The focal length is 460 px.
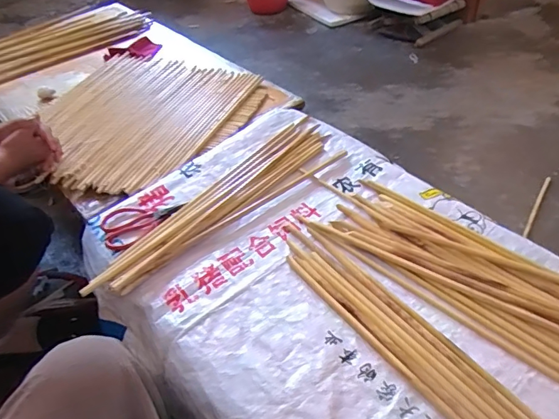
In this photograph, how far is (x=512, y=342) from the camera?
540mm

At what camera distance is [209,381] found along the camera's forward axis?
1.790 ft

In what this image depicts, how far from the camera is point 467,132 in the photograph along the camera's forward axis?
1272 millimetres

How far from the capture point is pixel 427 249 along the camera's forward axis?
2.082 ft

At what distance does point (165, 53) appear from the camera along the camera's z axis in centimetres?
122.2

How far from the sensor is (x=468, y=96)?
137.4 cm

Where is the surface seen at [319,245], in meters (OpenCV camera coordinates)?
(0.059, 0.052, 0.668)

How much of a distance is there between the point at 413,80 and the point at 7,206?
3.947ft

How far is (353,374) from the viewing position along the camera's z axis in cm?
53.6

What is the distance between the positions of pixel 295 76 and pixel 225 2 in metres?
0.697

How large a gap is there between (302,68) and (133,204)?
952mm

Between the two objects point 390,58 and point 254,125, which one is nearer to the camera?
point 254,125

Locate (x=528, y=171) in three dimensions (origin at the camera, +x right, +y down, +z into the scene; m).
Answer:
(0.620, -0.095, 1.128)

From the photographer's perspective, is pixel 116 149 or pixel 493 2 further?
pixel 493 2

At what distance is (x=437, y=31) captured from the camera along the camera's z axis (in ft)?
5.223

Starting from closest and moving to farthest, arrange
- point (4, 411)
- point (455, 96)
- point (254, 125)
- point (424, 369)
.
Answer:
1. point (4, 411)
2. point (424, 369)
3. point (254, 125)
4. point (455, 96)

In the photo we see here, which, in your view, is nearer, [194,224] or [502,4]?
[194,224]

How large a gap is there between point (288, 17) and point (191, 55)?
76.7 centimetres

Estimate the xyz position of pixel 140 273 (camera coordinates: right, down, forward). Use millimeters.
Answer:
(-189, 88, 641)

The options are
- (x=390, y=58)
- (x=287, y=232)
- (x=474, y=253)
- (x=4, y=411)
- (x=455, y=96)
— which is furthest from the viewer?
(x=390, y=58)

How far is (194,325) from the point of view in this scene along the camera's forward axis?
1.943ft

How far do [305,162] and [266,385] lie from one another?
389 millimetres

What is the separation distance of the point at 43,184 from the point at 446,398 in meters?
0.776
